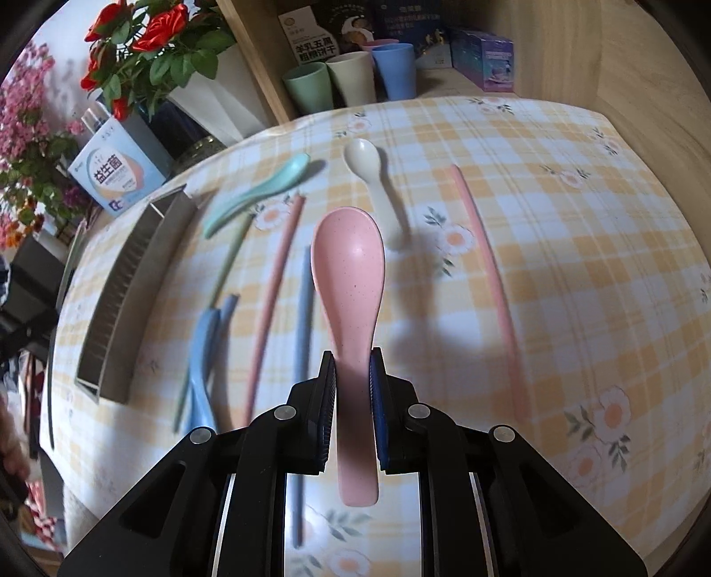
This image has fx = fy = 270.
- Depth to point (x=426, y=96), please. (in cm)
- Roughly 37.5 cm.
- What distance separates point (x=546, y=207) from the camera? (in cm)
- 18.7 cm.
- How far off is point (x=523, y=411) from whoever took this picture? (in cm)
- About 12.7 cm.
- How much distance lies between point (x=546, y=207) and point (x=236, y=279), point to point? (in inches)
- ~11.2 in
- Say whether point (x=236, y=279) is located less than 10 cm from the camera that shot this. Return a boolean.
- false
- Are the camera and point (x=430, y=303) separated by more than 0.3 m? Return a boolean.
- false
